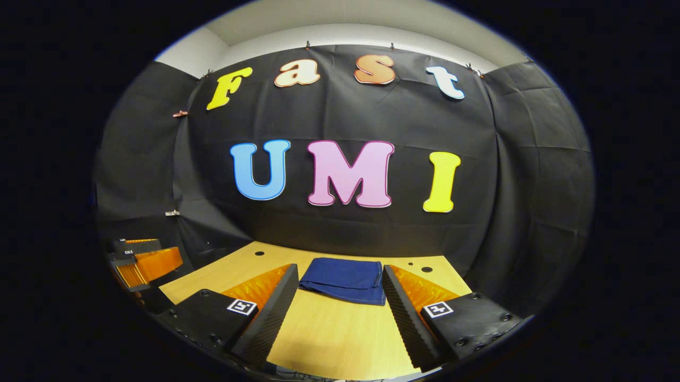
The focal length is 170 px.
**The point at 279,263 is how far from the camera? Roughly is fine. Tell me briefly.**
Close to 73 centimetres.

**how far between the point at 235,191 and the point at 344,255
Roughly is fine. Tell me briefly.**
It's about 72 centimetres.

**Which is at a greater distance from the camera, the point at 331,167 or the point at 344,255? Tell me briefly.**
The point at 344,255 is the farther one.

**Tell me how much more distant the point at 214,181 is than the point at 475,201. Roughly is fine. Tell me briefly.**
Estimated 17 centimetres.

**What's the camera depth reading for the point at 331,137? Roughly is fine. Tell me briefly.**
Roughly 70 centimetres from the viewpoint.

